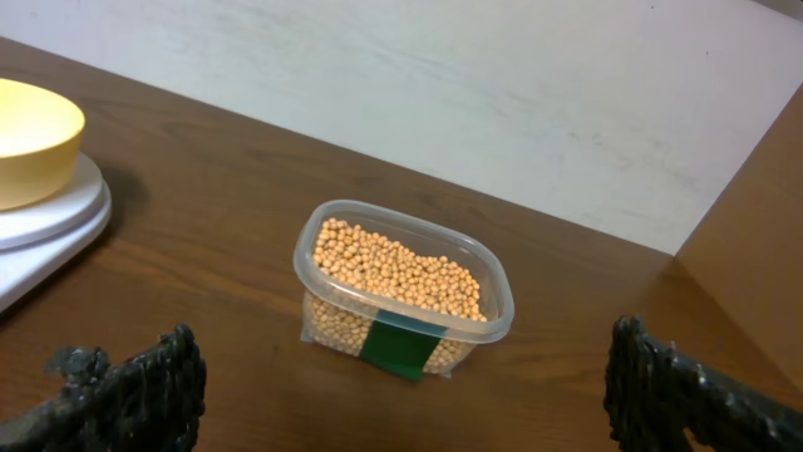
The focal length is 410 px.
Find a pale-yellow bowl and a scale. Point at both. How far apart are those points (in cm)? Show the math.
Pale-yellow bowl: pixel (40, 117), depth ≈ 29.7 cm
Scale: pixel (48, 230), depth ≈ 26.0 cm
Gap across the image ≈ 9.1 cm
Depth gap = 29.7 - 26.0 = 3.7 cm
Distance = √(gap across the image² + depth gap²) = √(9.1² + 3.7²) = 9.8 cm
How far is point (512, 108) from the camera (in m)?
0.592
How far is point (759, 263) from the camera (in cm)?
57.5
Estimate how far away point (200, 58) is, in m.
0.548
